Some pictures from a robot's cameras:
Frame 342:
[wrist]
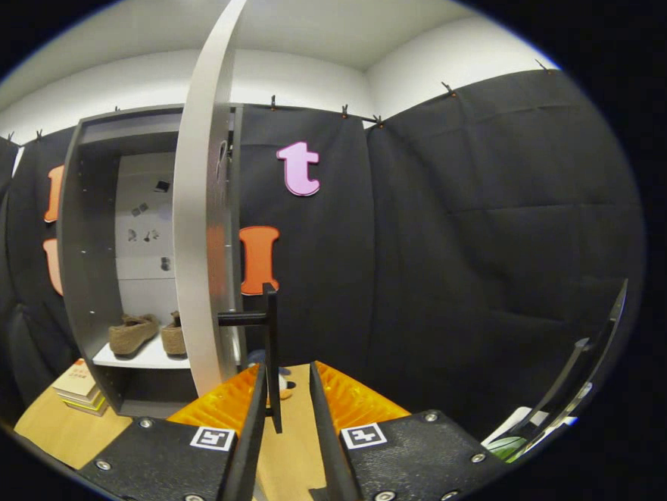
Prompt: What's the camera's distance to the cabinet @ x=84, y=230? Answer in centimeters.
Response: The camera is separated from the cabinet @ x=84, y=230 by 32.3 centimetres.

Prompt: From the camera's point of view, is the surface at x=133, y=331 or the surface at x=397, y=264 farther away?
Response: Given the surface at x=397, y=264 and the surface at x=133, y=331, the farther one from the lens is the surface at x=397, y=264.

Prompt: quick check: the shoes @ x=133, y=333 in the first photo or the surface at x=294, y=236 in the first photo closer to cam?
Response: Of the shoes @ x=133, y=333 in the first photo and the surface at x=294, y=236 in the first photo, nearest the camera position is the shoes @ x=133, y=333 in the first photo.

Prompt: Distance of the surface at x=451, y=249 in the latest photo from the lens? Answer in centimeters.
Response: The distance from the camera to the surface at x=451, y=249 in the latest photo is 81.5 centimetres.

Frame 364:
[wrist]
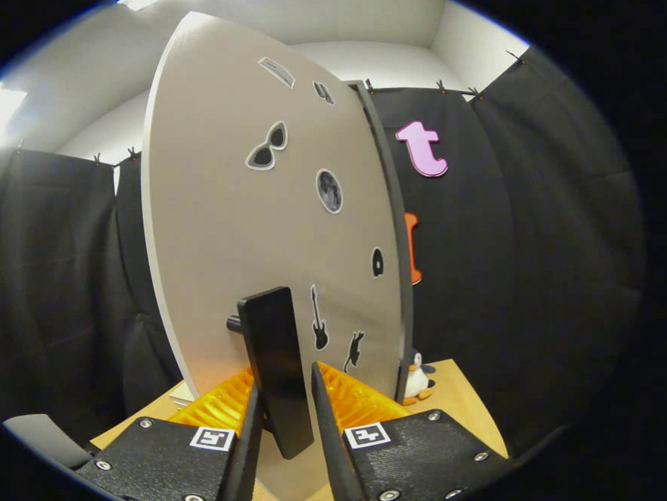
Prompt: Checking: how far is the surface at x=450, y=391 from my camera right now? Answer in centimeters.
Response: In camera coordinates, the surface at x=450, y=391 has a depth of 56.1 centimetres.

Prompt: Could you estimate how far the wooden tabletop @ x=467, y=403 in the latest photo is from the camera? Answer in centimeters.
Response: Judging by eye, the wooden tabletop @ x=467, y=403 in the latest photo is 47.4 centimetres from the camera.

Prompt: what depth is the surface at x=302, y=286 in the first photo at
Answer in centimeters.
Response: The camera sees the surface at x=302, y=286 in the first photo at a depth of 99.1 centimetres.

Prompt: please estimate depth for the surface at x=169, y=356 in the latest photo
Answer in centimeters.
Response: The surface at x=169, y=356 in the latest photo lies at roughly 86.0 centimetres from the camera.

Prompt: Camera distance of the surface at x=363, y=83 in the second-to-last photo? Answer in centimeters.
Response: The scene depth at the surface at x=363, y=83 in the second-to-last photo is 139.5 centimetres.

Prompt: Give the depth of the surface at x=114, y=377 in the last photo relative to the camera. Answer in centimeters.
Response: Relative to the camera, the surface at x=114, y=377 in the last photo sits at a depth of 62.1 centimetres.

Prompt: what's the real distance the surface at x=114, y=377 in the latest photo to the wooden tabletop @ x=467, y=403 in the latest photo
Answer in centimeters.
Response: The wooden tabletop @ x=467, y=403 in the latest photo lies at a distance from the surface at x=114, y=377 in the latest photo of about 134.9 centimetres.

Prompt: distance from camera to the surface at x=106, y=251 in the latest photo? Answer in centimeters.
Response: In camera coordinates, the surface at x=106, y=251 in the latest photo has a depth of 79.0 centimetres.

